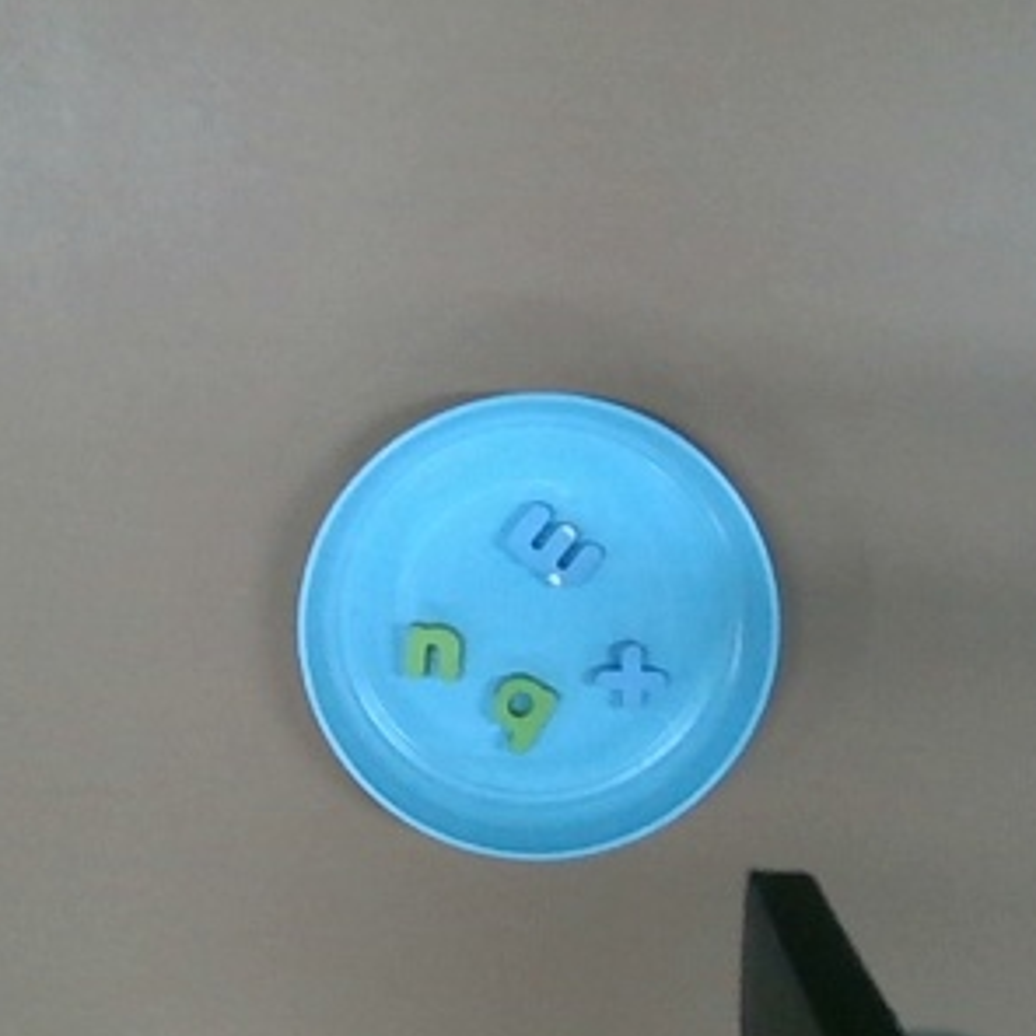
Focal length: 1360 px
Planning a pinch grasp on the blue plate located at column 537, row 596: how wide is it? I need it in cm.
Answer:
19.9
